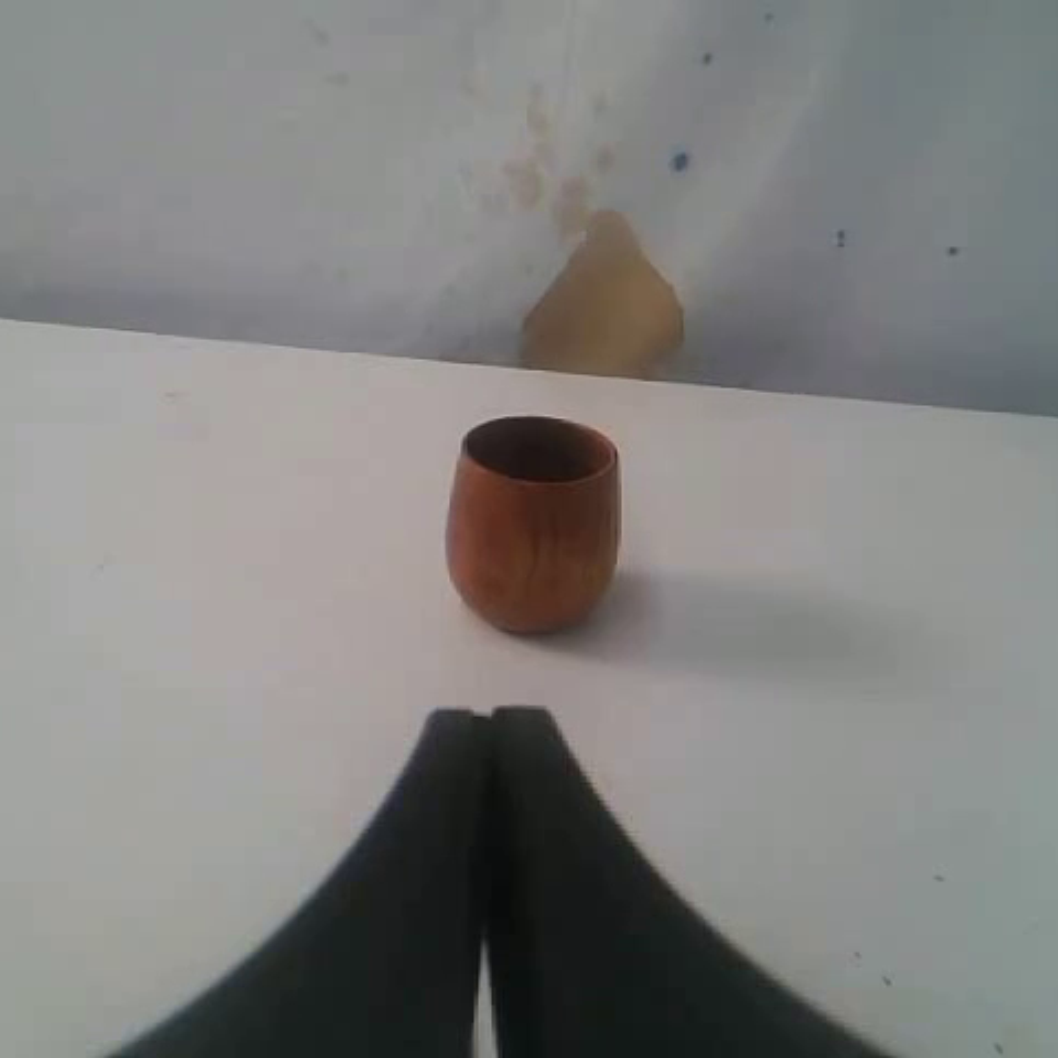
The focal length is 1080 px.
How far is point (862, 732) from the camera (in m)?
0.41
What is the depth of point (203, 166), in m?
0.72
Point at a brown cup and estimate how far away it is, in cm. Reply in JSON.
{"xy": [534, 501], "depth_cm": 42.0}
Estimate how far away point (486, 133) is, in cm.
69.1
